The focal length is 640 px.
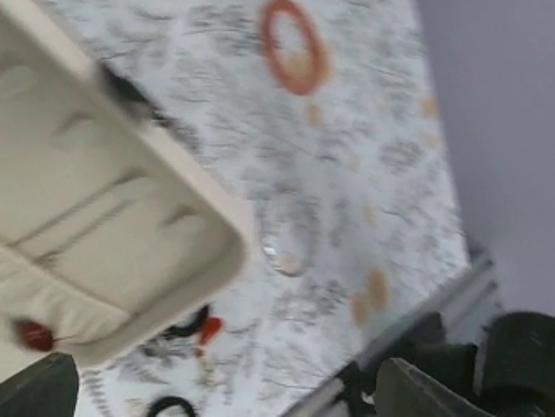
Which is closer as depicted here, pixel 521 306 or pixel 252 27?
pixel 252 27

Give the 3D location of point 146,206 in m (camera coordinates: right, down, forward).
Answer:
(-0.046, -0.001, 0.224)

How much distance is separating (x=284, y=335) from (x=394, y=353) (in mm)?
154

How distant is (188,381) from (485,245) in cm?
56.6

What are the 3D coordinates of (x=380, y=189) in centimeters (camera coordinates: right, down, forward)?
(9.5, -1.6, 61.0)

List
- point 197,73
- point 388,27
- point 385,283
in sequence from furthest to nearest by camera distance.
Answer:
1. point 388,27
2. point 385,283
3. point 197,73

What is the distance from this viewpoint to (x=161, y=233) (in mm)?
234

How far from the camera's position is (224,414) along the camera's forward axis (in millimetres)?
383

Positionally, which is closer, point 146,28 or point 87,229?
point 87,229

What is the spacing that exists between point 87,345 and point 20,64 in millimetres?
127

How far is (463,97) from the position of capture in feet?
2.612

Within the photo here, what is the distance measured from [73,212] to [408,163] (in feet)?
1.618

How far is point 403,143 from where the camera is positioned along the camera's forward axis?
669mm

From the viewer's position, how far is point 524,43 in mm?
755

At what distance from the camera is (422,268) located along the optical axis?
0.660 metres

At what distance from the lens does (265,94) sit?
0.480 metres

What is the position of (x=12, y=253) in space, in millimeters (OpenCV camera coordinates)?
(-95, 16, 223)

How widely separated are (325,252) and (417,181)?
21.5cm

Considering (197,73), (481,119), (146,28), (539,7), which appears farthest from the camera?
(481,119)

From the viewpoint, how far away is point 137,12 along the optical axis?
0.385 meters

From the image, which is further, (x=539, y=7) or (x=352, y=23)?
(x=539, y=7)

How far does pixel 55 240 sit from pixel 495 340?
386mm

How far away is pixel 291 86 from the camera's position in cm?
51.2
